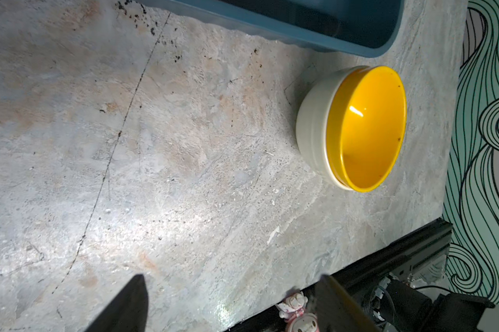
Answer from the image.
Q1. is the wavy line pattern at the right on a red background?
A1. no, the background is green

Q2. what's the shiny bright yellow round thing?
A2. It's a bowl, nested inside a paler one.

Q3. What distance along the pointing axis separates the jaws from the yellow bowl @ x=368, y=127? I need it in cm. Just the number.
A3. 20.3

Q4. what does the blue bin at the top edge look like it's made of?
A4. It looks like it's made of plastic.

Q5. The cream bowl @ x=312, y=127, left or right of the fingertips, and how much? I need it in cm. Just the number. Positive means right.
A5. 7.8

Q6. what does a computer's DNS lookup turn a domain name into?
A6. an IP address

